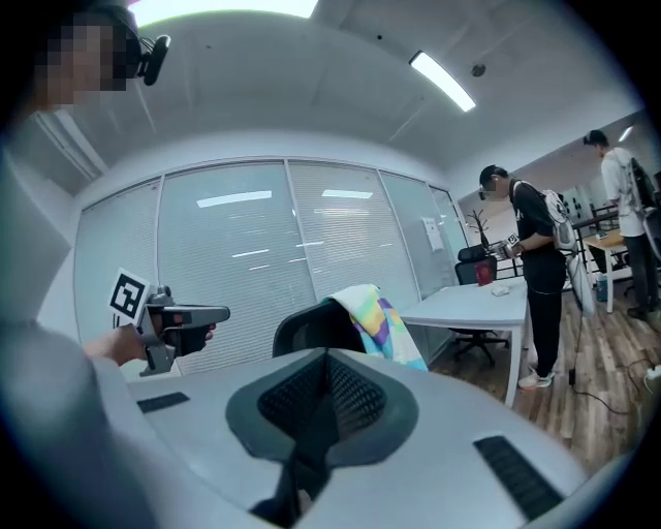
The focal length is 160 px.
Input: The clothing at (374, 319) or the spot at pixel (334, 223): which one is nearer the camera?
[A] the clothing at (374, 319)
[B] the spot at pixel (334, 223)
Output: [A] the clothing at (374, 319)
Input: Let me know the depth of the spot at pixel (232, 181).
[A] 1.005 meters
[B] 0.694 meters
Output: [A] 1.005 meters
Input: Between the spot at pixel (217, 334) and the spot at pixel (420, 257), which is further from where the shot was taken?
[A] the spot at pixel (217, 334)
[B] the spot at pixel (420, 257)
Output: [B] the spot at pixel (420, 257)
